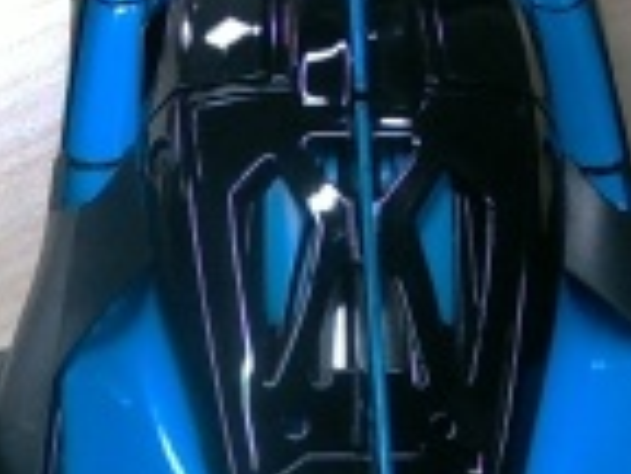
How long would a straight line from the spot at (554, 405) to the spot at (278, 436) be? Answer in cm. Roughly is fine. Roughly 2cm in a straight line.
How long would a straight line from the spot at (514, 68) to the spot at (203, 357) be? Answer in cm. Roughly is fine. Roughly 4cm in a straight line.
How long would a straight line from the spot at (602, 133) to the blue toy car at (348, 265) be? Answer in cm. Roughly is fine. Roughly 3cm in a straight line.
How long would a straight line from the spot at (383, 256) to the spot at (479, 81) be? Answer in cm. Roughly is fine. Roughly 2cm in a straight line.
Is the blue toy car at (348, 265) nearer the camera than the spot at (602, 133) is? Yes
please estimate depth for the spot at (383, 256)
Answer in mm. I'd say 75mm.
